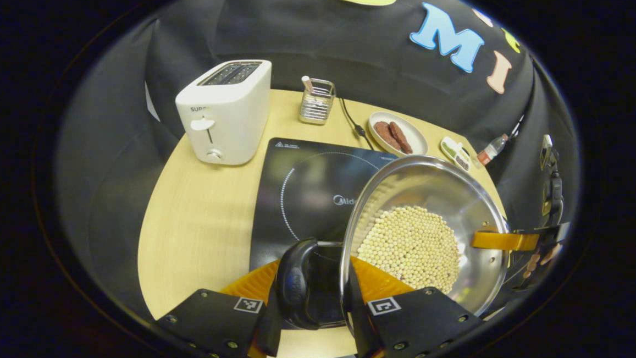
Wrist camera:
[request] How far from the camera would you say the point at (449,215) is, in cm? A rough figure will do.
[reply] Close to 21 centimeters.
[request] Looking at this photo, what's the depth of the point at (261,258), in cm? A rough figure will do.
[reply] It's about 20 centimeters away.
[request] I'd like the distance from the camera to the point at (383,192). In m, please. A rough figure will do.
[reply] It's 0.19 meters away.
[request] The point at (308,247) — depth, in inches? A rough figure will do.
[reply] Depth: 4 inches.
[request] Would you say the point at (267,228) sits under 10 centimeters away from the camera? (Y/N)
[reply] N
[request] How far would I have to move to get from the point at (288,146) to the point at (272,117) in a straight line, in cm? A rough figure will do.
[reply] Roughly 19 centimeters in a straight line.
